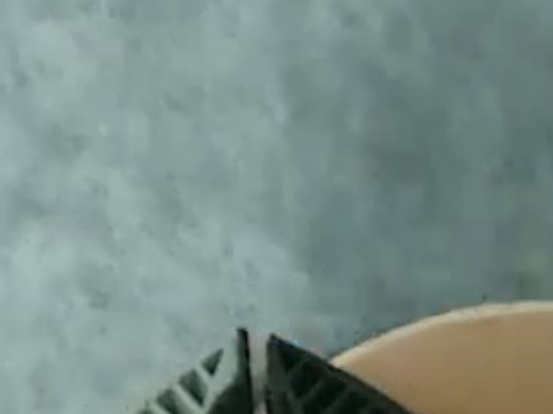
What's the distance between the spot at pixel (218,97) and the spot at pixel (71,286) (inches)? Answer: My estimate is 1.8 in.
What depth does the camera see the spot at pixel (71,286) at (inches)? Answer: It's about 6.8 in away.
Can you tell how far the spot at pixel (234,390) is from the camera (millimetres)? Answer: 122 mm.
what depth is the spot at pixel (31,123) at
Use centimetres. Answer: It's 16.7 cm away.
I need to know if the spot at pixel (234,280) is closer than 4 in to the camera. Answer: no
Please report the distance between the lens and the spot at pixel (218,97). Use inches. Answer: Estimated at 6.5 in.
